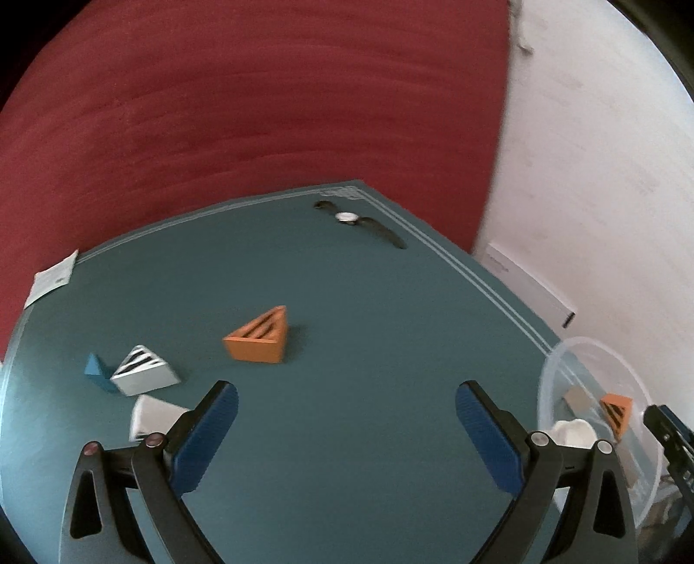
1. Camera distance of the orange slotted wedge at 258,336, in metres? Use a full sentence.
The z-distance from the camera to the orange slotted wedge at 258,336 is 0.195 m.
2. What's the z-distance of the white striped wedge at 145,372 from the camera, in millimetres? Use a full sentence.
The camera sees the white striped wedge at 145,372 at a depth of 163 mm.
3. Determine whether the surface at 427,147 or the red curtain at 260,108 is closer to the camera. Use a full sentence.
Of the surface at 427,147 and the red curtain at 260,108, the camera is closer to the red curtain at 260,108.
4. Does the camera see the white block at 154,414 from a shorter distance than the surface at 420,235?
Yes.
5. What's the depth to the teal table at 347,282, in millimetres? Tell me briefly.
The depth of the teal table at 347,282 is 296 mm.
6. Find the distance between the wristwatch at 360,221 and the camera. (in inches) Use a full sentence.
The camera sees the wristwatch at 360,221 at a depth of 15.2 in.
